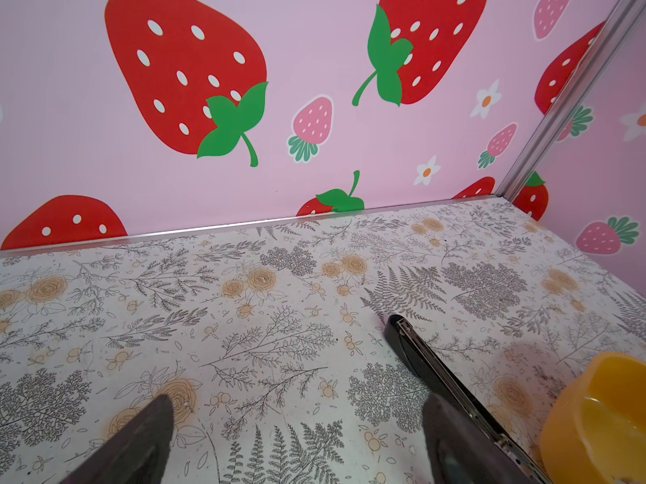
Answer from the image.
Query: Compute the depth of the spot at pixel (402,65) in camera coordinates. Use metres. Just the number.
Result: 0.438
Query: For the spot at pixel (491,294) and the spot at pixel (116,21), which is farther from the camera?
Result: spot at pixel (491,294)
Query: Let me know the depth of the spot at pixel (396,284). Use metres. Just the number.
Result: 0.415
Query: At what distance from the camera does the spot at pixel (75,310) appear (metres)? Just the number.
Result: 0.290
Query: Please report the distance between the lens and the spot at pixel (244,301). Use metres. Just the number.
Result: 0.344
Query: I'm wondering how far the spot at pixel (396,284) is from the spot at pixel (402,65). Use metres. Just the number.
Result: 0.314
Query: In the actual world, the spot at pixel (491,294) is how far from the spot at pixel (116,21) (metres)? Just the number.
Result: 0.580
